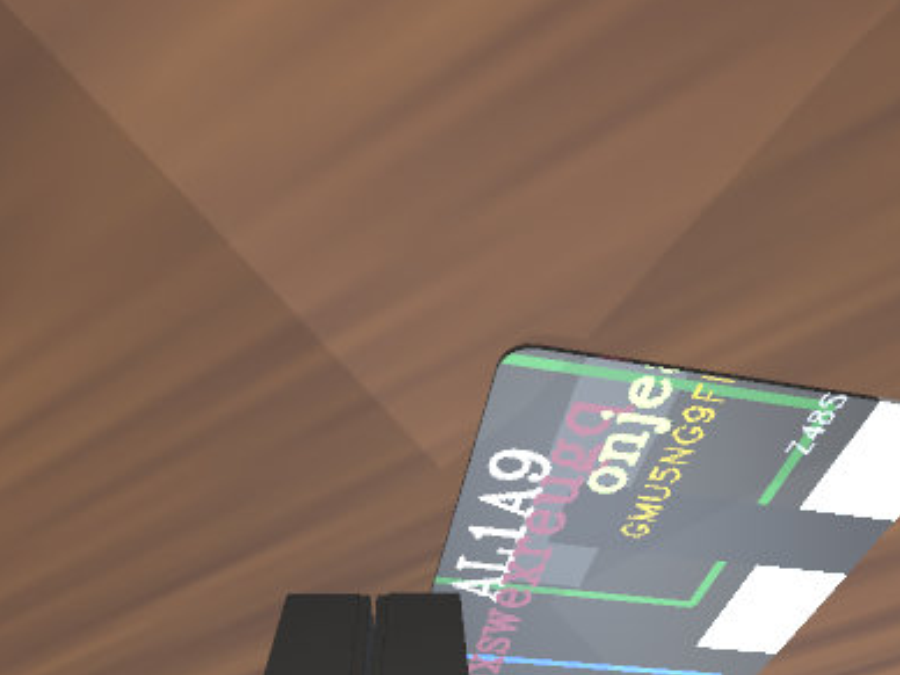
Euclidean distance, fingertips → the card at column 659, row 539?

~4 centimeters

